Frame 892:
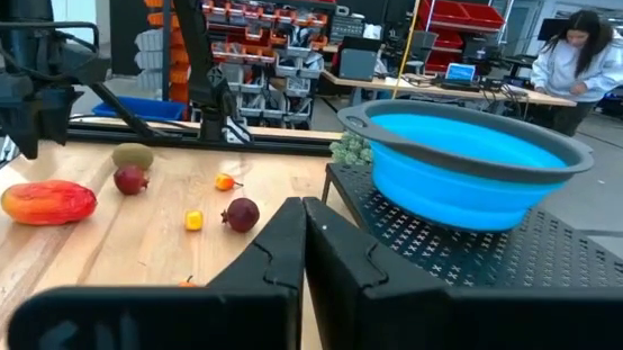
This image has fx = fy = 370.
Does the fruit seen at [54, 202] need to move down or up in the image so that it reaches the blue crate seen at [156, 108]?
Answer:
up
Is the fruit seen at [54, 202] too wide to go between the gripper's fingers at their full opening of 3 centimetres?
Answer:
Yes
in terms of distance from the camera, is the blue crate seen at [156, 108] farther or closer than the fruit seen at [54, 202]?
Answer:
farther
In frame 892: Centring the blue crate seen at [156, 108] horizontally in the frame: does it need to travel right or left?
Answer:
right
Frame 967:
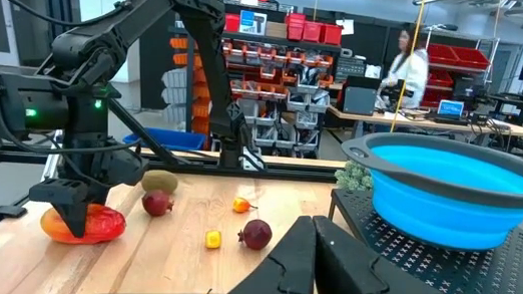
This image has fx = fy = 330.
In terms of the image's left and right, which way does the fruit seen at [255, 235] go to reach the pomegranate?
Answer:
left
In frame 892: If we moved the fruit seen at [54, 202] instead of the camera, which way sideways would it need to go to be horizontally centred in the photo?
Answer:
right
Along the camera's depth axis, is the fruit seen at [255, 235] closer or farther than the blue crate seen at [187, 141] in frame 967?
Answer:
closer
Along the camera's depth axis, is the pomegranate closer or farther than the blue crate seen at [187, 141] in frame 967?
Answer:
closer
